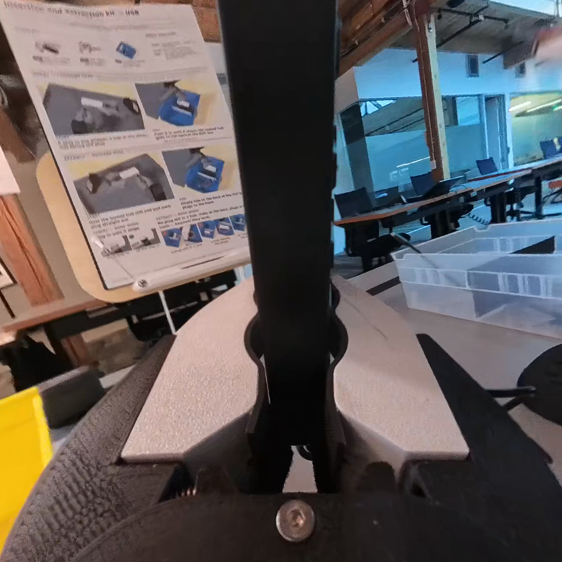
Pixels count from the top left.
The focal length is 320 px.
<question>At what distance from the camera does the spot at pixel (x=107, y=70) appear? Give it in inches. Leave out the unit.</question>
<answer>21.0</answer>
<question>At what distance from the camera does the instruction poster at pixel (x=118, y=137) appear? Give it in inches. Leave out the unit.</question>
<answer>20.4</answer>
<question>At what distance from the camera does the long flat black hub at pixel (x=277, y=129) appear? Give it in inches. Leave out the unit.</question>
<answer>2.7</answer>
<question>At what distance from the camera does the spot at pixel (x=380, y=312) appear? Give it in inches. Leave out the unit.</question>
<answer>3.9</answer>
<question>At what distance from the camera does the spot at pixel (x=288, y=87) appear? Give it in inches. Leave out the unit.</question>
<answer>2.6</answer>
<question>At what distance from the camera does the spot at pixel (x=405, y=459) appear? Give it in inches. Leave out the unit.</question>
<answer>2.3</answer>
